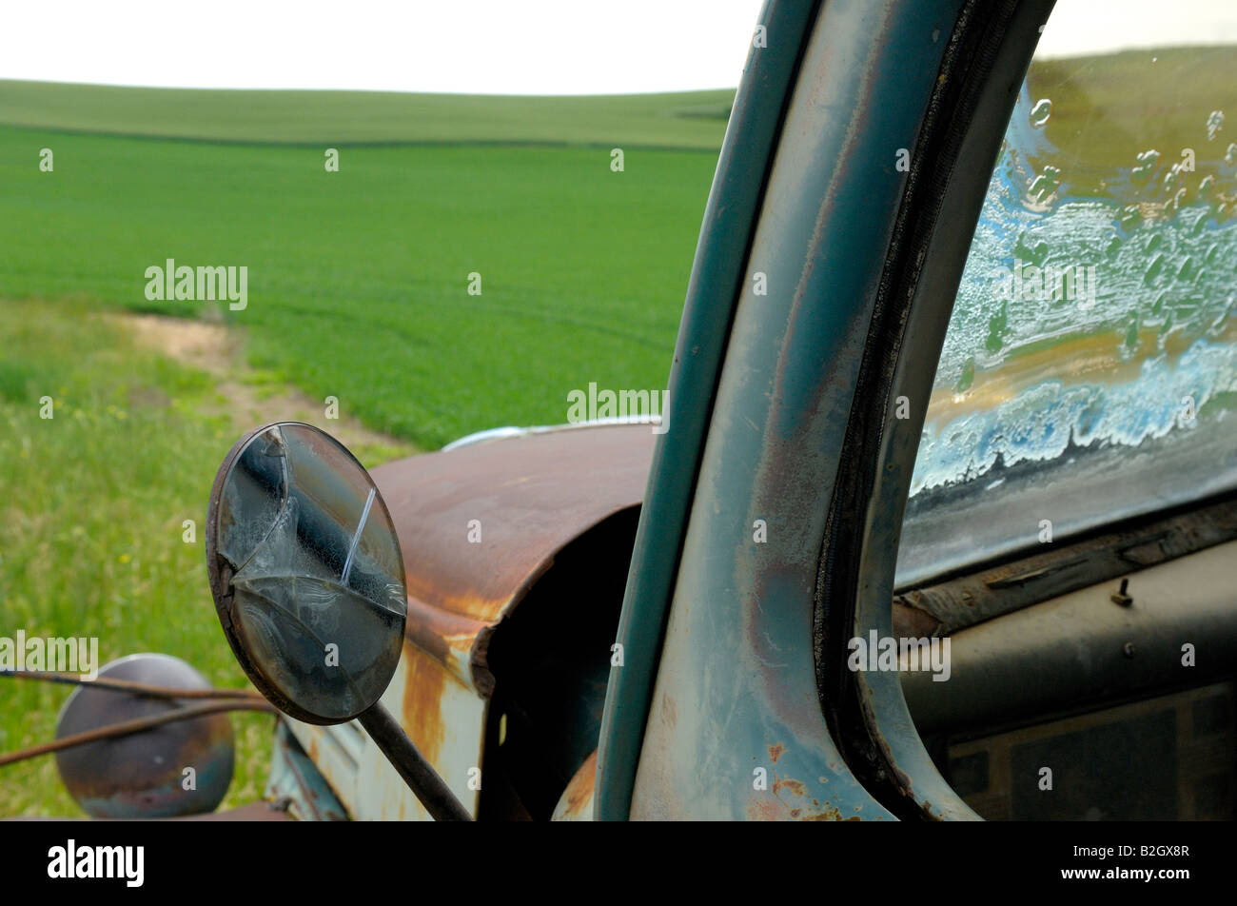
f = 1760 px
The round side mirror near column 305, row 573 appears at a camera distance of 81.3 cm.
